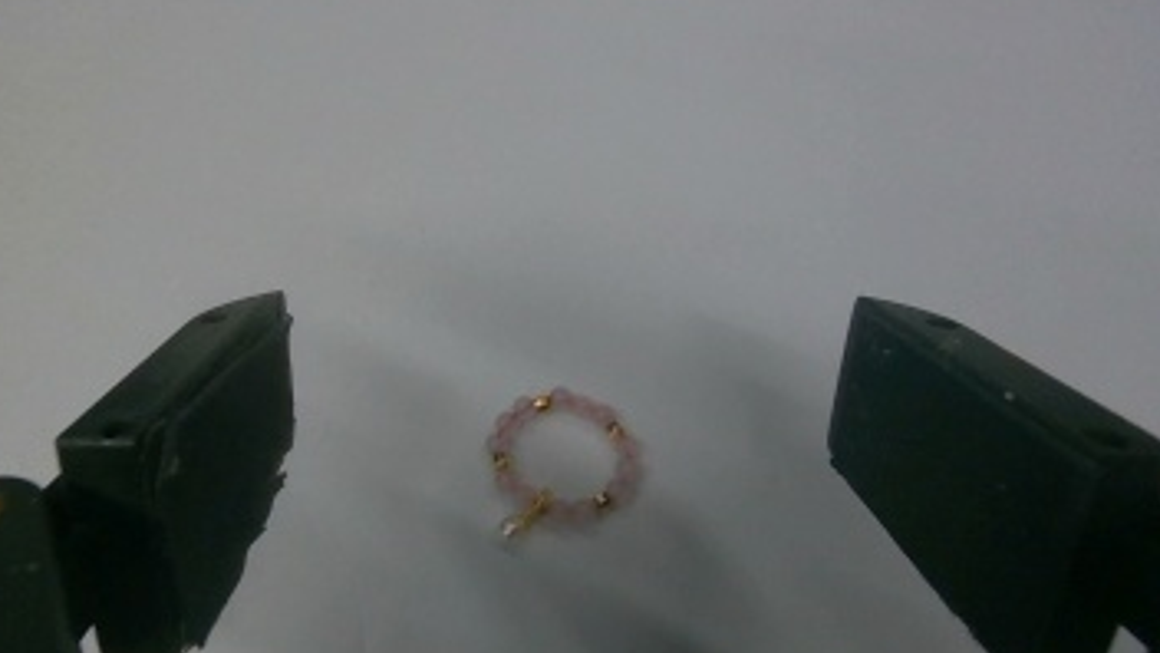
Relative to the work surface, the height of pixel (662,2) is 0.0 inches.
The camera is 5.3 inches above the work surface.
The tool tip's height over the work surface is 1.3 inches.
